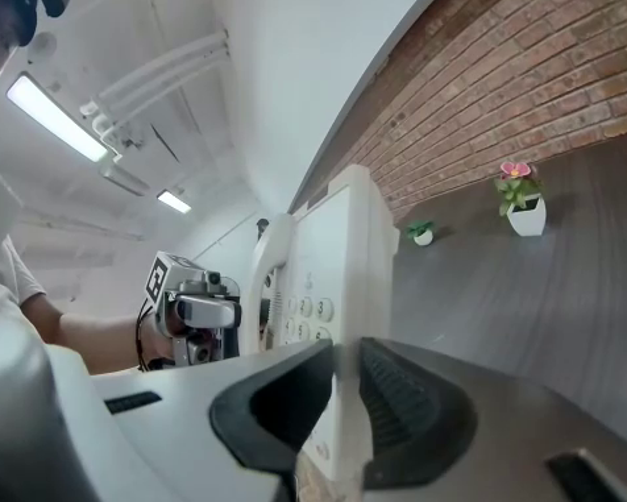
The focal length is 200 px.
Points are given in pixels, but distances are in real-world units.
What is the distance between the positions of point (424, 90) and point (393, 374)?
3.220 ft

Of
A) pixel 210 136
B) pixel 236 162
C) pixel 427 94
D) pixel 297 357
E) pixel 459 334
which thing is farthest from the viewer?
pixel 236 162

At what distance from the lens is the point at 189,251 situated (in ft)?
15.24

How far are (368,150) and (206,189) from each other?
14.226 ft

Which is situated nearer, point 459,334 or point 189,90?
point 459,334

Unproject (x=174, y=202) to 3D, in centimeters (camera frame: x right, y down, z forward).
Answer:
(-258.3, -86.2, 331.8)

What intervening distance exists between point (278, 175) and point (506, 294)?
8.358 ft

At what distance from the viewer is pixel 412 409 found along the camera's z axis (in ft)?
0.19

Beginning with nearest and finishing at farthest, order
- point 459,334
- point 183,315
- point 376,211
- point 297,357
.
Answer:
1. point 297,357
2. point 376,211
3. point 183,315
4. point 459,334

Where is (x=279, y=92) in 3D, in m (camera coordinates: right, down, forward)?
(-0.276, -1.113, 1.189)

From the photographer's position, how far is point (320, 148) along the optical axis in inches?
52.18

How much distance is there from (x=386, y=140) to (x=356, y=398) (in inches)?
45.86

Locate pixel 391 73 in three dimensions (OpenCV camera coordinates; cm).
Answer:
(31.7, -79.5, 64.7)

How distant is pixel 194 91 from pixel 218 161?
185.4 cm

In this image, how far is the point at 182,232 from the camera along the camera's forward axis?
455.4cm

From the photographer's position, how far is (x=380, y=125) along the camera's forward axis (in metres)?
0.92

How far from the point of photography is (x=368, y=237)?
0.12 metres

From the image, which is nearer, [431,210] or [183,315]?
[183,315]

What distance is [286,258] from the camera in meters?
0.17

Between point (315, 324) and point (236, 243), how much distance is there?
5259 mm

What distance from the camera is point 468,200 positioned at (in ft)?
1.96

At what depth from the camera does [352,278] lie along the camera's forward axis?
115 mm

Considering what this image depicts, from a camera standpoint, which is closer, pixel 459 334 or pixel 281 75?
pixel 459 334
